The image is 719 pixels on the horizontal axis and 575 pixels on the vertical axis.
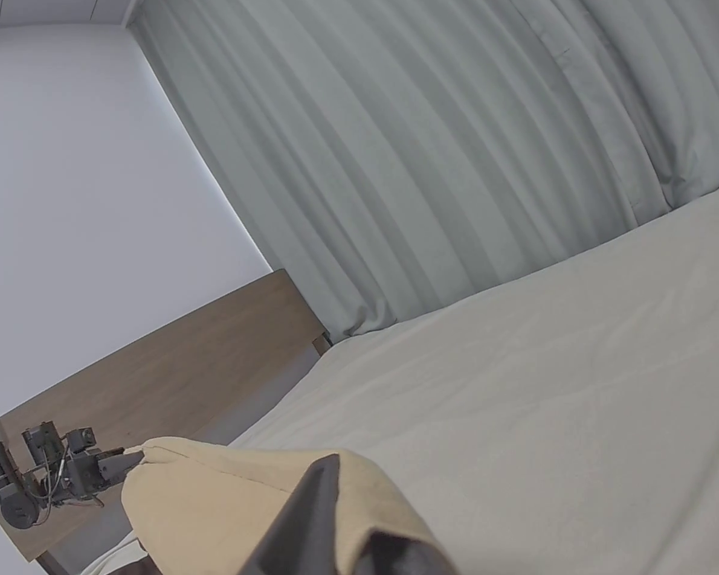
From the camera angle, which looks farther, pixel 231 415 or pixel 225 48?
pixel 225 48

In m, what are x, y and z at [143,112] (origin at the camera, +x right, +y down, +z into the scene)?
(-1.160, -0.963, 1.342)

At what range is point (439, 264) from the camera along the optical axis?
3.947ft

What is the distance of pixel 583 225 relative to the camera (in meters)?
0.913

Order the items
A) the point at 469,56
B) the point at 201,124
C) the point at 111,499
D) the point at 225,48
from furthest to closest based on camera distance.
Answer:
1. the point at 201,124
2. the point at 225,48
3. the point at 469,56
4. the point at 111,499

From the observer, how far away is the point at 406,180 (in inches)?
44.90

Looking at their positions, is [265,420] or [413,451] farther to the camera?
[265,420]

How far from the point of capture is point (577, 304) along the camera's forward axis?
633 mm

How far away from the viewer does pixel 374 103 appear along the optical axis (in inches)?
41.83

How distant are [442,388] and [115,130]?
1793mm

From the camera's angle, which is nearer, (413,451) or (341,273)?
(413,451)

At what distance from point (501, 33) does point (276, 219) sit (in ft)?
3.871

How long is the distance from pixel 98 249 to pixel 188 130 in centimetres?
86.4

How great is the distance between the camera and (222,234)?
1466 millimetres

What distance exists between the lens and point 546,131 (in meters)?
0.847

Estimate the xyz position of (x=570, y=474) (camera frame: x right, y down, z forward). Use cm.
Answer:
(24.9, 21.4, 29.0)

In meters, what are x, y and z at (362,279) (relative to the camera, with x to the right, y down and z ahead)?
(0.015, -0.034, 1.404)

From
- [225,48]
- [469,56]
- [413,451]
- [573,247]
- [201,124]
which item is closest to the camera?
[413,451]

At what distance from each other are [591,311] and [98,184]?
175.6 centimetres

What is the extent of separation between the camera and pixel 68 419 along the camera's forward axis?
67.0 centimetres

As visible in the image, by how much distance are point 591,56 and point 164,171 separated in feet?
5.790

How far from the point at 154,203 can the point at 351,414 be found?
1.257 metres

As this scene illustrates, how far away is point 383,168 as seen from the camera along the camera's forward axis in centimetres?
114.6
